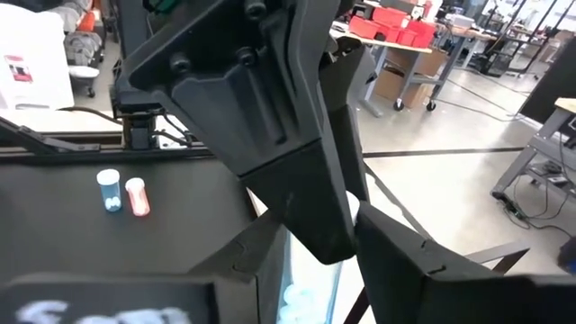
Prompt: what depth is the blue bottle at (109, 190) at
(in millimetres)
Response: 415

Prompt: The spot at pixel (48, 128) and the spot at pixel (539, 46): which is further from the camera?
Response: spot at pixel (539, 46)

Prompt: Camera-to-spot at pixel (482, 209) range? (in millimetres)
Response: 2173

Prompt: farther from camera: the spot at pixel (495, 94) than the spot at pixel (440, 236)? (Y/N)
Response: Y

